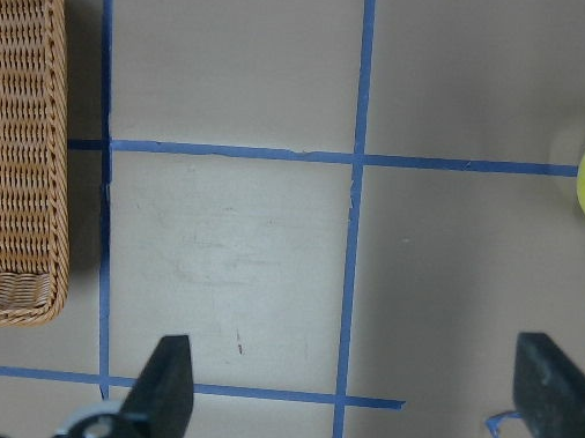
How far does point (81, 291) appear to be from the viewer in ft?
1.77

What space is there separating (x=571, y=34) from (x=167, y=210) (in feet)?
1.31

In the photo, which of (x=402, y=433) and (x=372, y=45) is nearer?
(x=372, y=45)

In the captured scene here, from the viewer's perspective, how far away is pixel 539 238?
490 millimetres

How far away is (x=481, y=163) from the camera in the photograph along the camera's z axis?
19.08 inches

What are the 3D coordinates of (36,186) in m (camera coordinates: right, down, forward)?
(-0.239, -0.030, 0.515)

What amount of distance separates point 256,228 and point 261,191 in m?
0.04

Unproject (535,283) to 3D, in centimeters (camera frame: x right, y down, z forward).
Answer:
(22.7, 6.0, 49.7)

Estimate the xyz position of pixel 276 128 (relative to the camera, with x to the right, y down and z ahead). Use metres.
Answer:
(-0.014, -0.083, 0.497)

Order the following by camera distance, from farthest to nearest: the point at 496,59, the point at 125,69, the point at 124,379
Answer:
the point at 124,379 → the point at 125,69 → the point at 496,59

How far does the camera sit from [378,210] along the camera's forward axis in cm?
49.9

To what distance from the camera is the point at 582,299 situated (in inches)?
19.50

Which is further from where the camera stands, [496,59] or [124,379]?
[124,379]

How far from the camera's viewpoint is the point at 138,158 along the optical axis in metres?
0.51

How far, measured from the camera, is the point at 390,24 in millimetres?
474

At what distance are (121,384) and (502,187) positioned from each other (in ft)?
1.36

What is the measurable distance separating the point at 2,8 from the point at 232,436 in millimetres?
458

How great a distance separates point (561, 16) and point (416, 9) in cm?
12.5

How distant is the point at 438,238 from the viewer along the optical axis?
498mm

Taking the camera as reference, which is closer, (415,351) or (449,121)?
(449,121)

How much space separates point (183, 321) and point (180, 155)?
162 millimetres

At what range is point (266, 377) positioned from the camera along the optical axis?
534 millimetres

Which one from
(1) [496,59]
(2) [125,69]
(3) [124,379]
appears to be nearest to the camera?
(1) [496,59]
